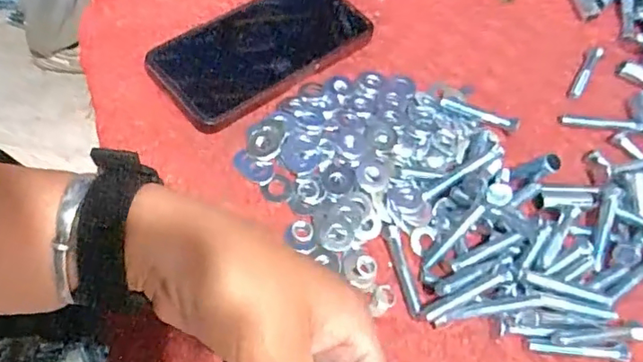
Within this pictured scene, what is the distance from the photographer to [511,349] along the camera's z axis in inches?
13.25

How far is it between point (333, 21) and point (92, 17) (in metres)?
0.187

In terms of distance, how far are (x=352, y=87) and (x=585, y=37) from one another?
21.9 cm

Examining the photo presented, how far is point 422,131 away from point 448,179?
4.3cm

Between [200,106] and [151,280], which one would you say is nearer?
[151,280]

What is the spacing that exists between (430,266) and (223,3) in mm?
253

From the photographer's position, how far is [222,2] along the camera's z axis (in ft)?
1.409

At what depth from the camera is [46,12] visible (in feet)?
2.702

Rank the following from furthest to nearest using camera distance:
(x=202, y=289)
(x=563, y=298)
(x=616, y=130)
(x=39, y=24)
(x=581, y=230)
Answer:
(x=39, y=24) → (x=616, y=130) → (x=581, y=230) → (x=563, y=298) → (x=202, y=289)

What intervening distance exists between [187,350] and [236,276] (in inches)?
4.11

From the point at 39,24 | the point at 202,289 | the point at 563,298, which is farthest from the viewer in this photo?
the point at 39,24

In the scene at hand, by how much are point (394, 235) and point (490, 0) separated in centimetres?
25.4

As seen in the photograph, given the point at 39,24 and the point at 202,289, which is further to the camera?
the point at 39,24

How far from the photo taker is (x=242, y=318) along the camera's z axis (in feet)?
0.683

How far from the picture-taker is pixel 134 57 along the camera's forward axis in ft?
1.252

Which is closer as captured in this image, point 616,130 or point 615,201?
point 615,201

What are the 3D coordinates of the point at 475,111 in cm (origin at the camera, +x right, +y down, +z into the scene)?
(10.8, -4.9, 41.9)

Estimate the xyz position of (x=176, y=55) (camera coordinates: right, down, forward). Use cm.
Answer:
(-10.4, -9.0, 38.4)

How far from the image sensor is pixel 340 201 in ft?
1.168

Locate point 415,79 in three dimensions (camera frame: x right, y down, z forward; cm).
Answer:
(6.7, -7.5, 42.8)

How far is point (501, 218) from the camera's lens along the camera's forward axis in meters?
0.361

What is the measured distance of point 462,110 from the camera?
0.418 meters

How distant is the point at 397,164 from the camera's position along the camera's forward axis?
0.378 m
